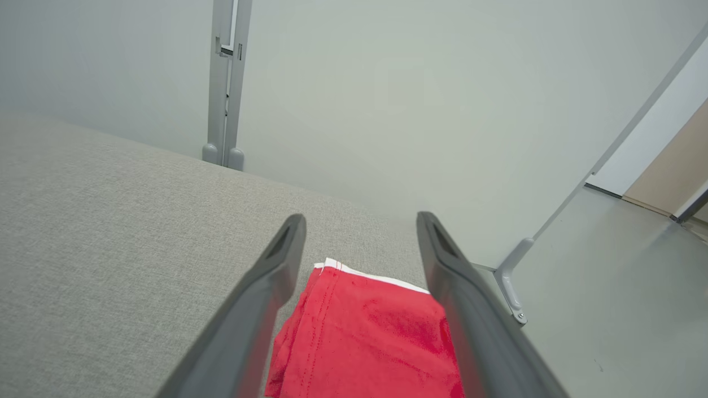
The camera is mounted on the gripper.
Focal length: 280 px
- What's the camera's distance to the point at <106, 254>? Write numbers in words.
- Twenty-six centimetres
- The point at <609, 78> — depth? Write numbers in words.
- Sixty-five centimetres
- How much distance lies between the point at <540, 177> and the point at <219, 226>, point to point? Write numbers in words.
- Eighty-four centimetres
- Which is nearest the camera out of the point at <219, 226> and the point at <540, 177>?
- The point at <219, 226>
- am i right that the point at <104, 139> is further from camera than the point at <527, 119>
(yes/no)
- No
